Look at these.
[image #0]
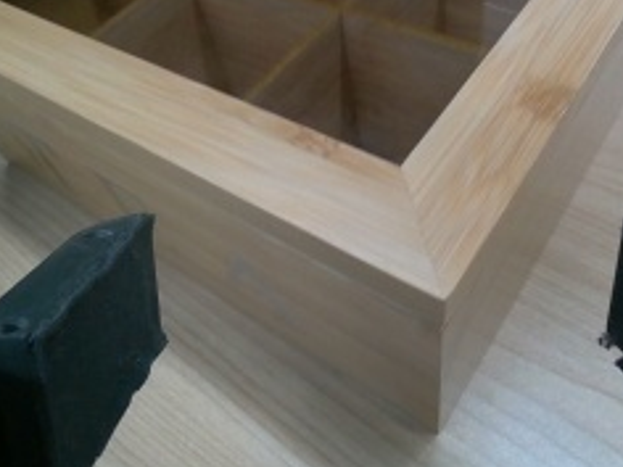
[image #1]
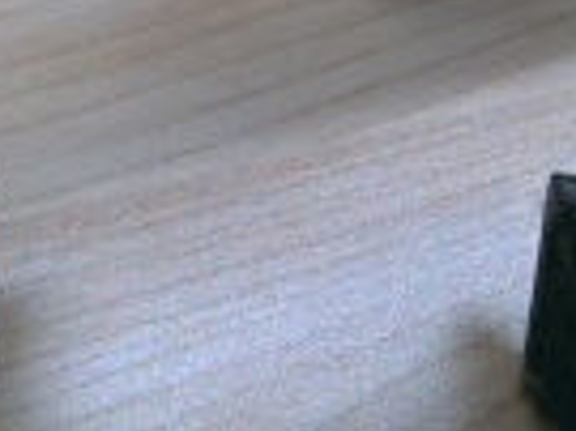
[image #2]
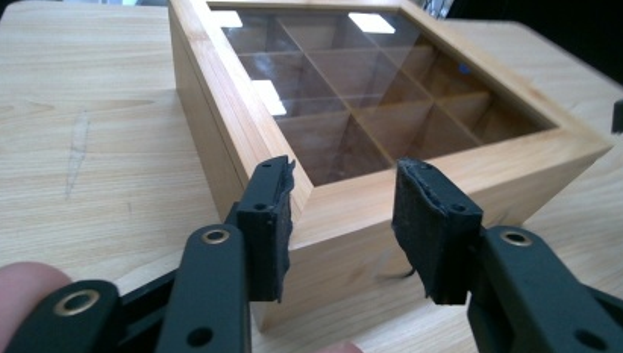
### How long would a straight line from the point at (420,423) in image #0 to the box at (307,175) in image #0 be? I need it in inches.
3.7 inches

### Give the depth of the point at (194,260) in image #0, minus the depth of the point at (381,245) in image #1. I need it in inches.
3.2 inches

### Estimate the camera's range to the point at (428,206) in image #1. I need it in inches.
4.6 inches

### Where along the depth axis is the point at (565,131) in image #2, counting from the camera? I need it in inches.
8.2 inches

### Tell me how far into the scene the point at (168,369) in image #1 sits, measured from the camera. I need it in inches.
4.0 inches

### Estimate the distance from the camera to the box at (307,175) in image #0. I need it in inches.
5.0 inches

